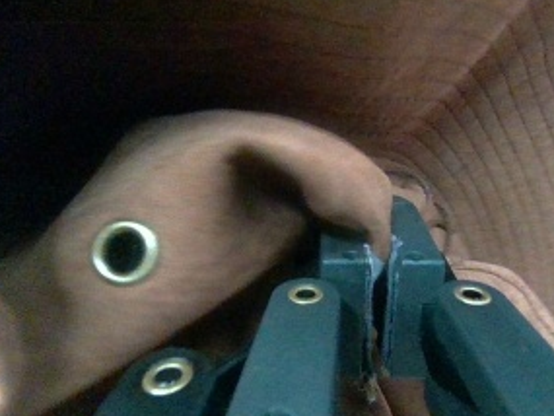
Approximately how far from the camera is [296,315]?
69 mm

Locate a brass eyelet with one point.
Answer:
(125,249)

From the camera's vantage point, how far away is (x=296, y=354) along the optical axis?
6.0 centimetres

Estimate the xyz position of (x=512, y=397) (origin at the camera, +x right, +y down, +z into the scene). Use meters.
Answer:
(0.029, 0.024, 0.049)

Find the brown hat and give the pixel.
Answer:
(516, 104)

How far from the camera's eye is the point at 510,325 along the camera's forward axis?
0.062 meters

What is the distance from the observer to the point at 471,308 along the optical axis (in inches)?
2.67

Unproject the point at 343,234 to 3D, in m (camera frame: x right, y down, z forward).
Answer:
(0.015, 0.006, 0.091)

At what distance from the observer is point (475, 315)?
6.5cm

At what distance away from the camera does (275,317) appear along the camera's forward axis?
69mm

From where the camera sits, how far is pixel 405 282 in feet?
0.265

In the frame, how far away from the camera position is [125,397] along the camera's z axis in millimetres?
59
